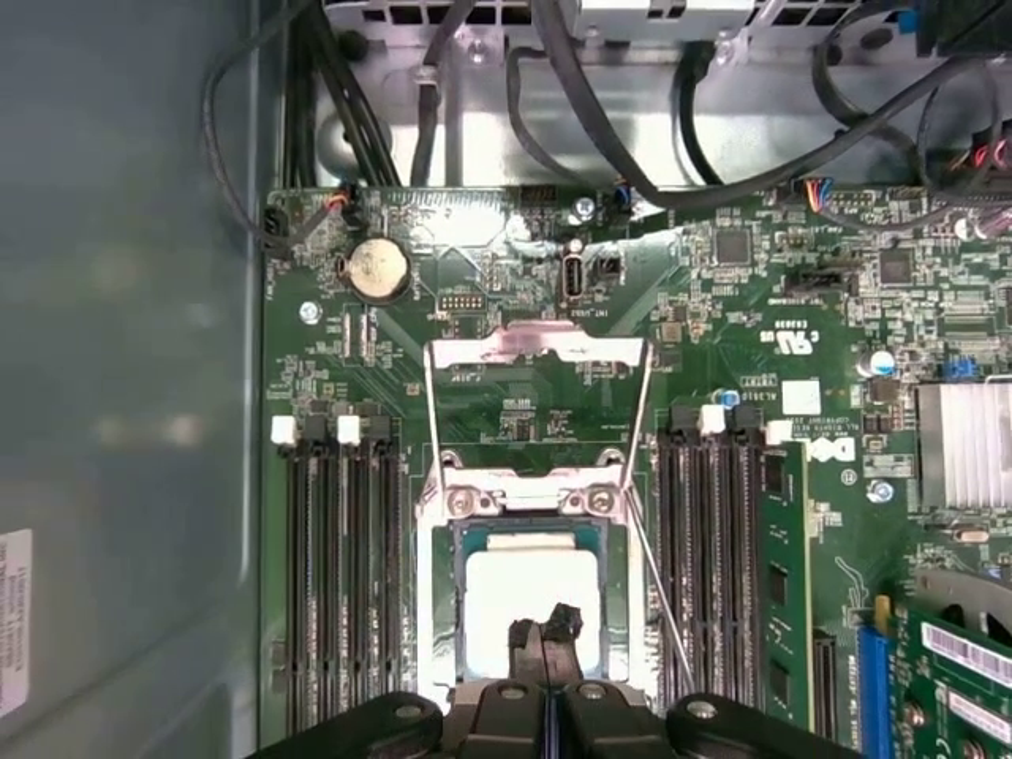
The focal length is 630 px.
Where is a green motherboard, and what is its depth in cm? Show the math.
Position in the image: (503, 370)
Edges: (262, 465), (923, 474)
Apparent size = sqrt((923 - 262)**2 + (474 - 465)**2) = 661 px
True size ~ 22.8 cm
Depth = focal length * true size / apparent size = 630 * 22.8 / 661 = 21.7 cm
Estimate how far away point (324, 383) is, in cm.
21.4
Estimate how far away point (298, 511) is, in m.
0.206
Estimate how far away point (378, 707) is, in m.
0.101
